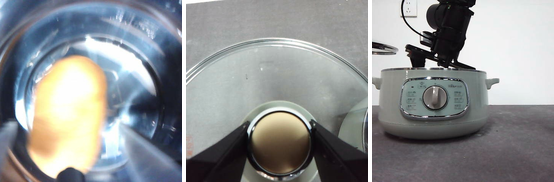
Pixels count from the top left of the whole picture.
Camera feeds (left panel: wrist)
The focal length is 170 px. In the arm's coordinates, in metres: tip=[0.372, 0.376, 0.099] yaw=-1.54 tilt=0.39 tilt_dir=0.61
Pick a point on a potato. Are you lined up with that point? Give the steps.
Potato: at (67, 113)
Where the gripper would land: (68, 123)
Error right in the image ≈ 0.003 m
Error up in the image ≈ 0.011 m
Image right, in the arm's axes = (cos(yaw), sin(yaw)) = (cos(-1.54), sin(-1.54)) = (0.031, -1.000)
Image up, in the arm's axes = (-sin(yaw), cos(yaw)) = (1.000, 0.031)
Move = error right · image right + error up · image up = 0.003 · (0.031, -1.000) + 0.011 · (1.000, 0.031) = (0.011, -0.003) m
Goal = tip + move = (0.372, 0.376) + (0.011, -0.003) = (0.383, 0.373) m
Distance to move = √(0.011² + (-0.003)²) = 0.011 m
Lined up (within 0.02 m)? 0.011 < 0.02, so yes
